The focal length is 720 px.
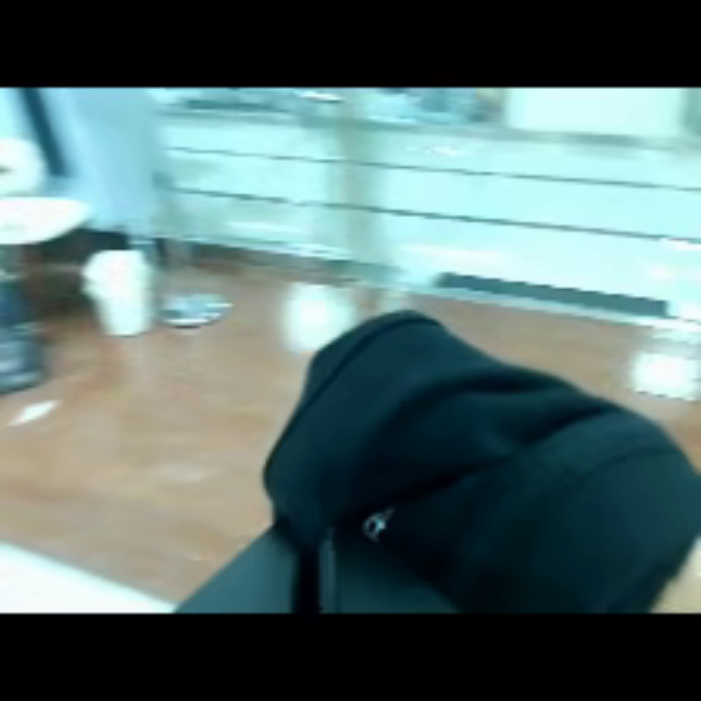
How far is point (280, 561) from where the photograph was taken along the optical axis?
0.512 feet

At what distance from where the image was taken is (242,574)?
14.7cm

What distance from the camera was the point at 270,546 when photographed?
0.542ft
